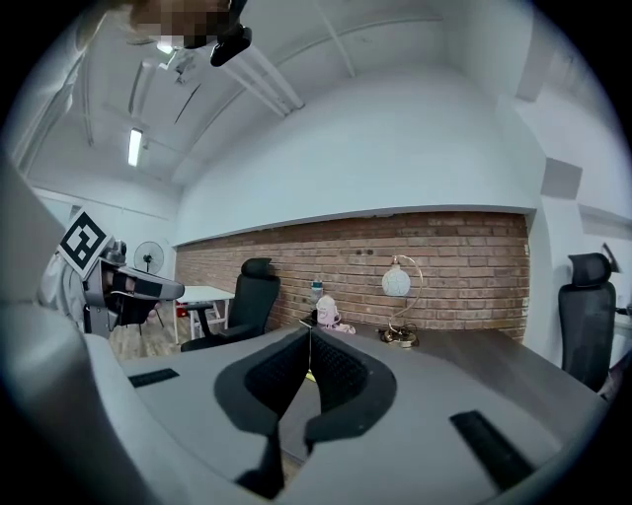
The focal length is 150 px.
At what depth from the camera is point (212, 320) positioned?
1252mm

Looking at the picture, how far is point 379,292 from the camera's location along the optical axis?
2.695 feet

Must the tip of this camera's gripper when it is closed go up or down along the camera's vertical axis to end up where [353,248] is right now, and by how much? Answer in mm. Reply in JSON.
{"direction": "up", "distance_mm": 87}

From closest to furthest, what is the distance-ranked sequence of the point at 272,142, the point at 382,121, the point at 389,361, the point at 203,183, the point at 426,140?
the point at 389,361, the point at 426,140, the point at 382,121, the point at 272,142, the point at 203,183

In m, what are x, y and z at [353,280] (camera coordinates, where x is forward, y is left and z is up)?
(0.909, -0.244, -0.172)

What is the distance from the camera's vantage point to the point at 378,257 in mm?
854

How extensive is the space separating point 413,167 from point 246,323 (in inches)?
59.92

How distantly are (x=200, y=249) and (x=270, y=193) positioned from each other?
1.783 meters

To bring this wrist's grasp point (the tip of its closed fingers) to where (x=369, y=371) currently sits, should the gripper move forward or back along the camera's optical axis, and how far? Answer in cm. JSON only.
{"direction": "back", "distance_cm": 5.1}

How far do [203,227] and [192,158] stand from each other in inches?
74.44

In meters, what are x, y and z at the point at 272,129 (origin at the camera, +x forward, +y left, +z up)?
(1.398, 0.485, 1.433)

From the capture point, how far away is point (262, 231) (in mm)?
1375

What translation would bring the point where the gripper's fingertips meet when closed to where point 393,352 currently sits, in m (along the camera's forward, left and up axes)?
(0.372, -0.317, -0.336)

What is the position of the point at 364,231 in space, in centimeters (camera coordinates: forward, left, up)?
(91.4, -32.3, 14.0)

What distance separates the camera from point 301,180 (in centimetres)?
104.7

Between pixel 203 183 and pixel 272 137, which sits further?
pixel 203 183

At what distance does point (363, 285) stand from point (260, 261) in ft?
2.598

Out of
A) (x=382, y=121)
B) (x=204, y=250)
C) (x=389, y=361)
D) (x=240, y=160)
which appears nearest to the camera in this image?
(x=389, y=361)

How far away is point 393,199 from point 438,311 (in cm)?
66.3

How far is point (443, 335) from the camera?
0.545 metres

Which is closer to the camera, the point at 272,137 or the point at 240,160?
the point at 272,137

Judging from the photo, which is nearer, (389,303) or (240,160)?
(389,303)

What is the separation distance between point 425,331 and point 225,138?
3441 millimetres

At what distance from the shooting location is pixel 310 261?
42.39 inches

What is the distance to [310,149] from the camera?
105.7 centimetres

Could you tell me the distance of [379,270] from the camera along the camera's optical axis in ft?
2.754

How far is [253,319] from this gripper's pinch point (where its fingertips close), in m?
1.099
